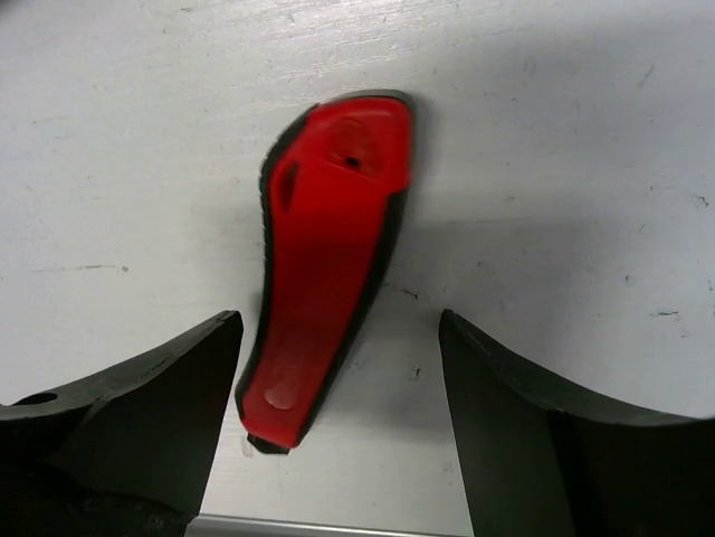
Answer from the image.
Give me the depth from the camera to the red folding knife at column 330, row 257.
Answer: 122 mm
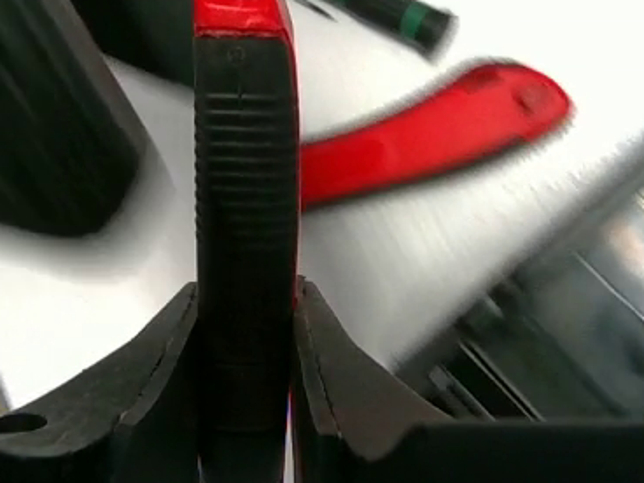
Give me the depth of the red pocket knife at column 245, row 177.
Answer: 106 mm
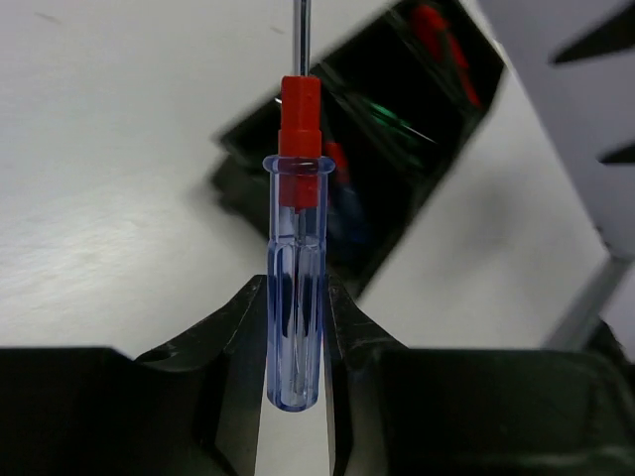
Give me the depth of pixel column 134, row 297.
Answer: 291 mm
